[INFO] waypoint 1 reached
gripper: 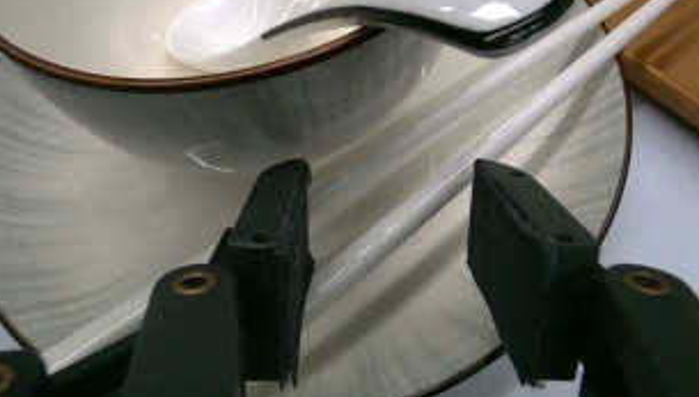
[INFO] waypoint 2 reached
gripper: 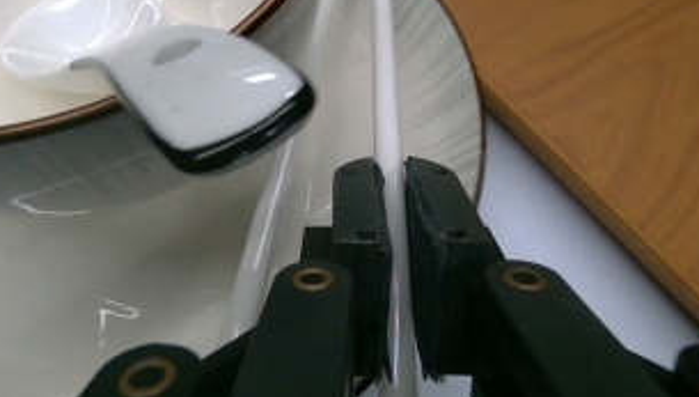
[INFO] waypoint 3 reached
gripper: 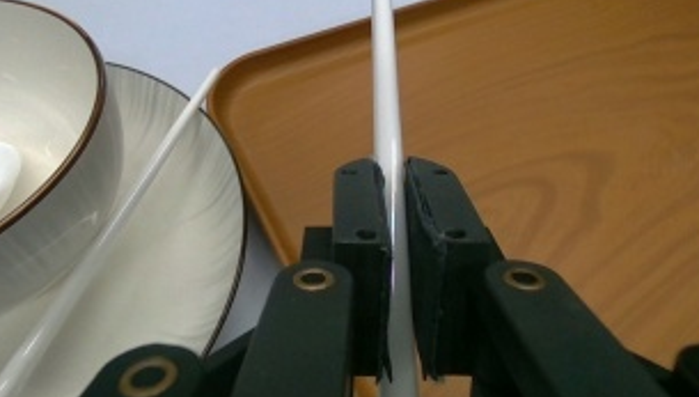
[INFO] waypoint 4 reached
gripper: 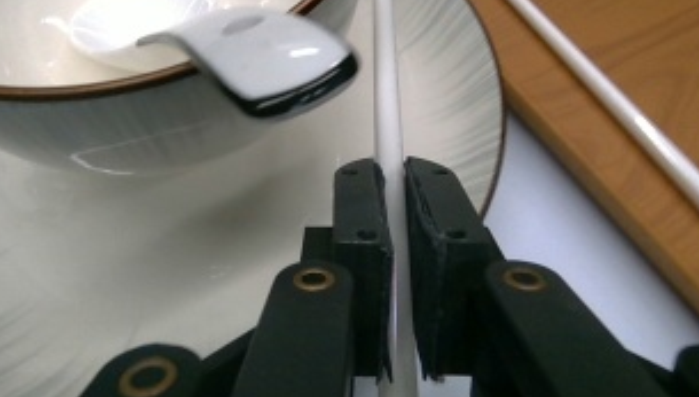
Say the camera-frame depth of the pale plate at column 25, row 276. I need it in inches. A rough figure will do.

5 in.

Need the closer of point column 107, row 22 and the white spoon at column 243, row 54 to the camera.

The white spoon at column 243, row 54.

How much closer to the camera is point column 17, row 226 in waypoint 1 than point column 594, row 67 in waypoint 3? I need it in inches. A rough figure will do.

5 in.

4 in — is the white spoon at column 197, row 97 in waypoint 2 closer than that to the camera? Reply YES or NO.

YES.

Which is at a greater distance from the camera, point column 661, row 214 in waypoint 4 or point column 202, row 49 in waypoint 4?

Point column 661, row 214 in waypoint 4.

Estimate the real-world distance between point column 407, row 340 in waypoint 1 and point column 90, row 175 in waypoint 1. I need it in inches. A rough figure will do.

4 in.

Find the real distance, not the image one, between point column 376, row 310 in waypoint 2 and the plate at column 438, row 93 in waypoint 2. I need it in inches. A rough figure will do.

3 in.

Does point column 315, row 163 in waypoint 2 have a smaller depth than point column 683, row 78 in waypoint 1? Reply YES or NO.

YES.

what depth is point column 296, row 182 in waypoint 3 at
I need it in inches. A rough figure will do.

8 in.

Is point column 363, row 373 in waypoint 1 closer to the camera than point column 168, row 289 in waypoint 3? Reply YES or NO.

YES.

